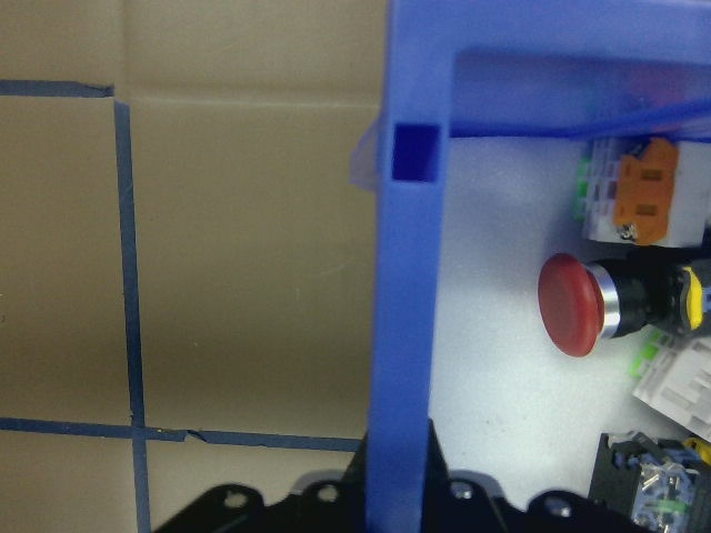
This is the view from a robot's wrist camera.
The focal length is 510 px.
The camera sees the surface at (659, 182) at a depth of 23.1 cm.
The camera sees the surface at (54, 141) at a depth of 34.0 cm.
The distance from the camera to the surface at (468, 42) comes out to 9.5 cm.
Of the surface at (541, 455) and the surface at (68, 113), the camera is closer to the surface at (541, 455).
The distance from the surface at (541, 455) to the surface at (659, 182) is 16.1 cm.
